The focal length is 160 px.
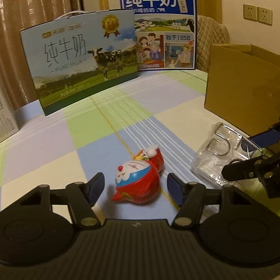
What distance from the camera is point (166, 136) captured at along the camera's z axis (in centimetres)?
24.2

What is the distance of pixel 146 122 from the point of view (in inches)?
10.64

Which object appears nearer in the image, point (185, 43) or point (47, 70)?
point (47, 70)

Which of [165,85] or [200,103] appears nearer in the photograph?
[200,103]

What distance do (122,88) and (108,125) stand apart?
14.9 centimetres

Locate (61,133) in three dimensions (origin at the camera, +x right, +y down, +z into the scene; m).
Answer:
(-0.141, -0.012, 0.264)

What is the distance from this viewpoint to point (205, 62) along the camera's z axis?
1.974 ft

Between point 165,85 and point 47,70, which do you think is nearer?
point 47,70

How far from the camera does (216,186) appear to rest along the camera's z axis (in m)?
0.162

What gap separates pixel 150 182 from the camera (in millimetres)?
145

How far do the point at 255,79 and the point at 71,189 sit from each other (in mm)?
253

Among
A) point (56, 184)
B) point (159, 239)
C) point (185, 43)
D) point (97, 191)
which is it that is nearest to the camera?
point (159, 239)

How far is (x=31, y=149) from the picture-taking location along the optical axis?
0.774ft

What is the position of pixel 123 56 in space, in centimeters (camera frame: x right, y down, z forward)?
(-4.2, -21.0, 36.3)

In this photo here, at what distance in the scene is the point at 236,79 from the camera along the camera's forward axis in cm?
20.5

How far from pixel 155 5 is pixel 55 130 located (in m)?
0.416

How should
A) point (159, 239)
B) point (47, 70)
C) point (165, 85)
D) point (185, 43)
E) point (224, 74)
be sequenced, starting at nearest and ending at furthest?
point (159, 239) < point (224, 74) < point (47, 70) < point (165, 85) < point (185, 43)

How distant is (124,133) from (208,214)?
17.1 centimetres

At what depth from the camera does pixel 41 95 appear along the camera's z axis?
0.282 meters

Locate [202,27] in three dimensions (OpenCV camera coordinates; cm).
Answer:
(26.8, -47.7, 52.4)

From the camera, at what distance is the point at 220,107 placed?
0.261 metres

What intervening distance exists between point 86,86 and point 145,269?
14.60 inches

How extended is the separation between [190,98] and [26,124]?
0.370m
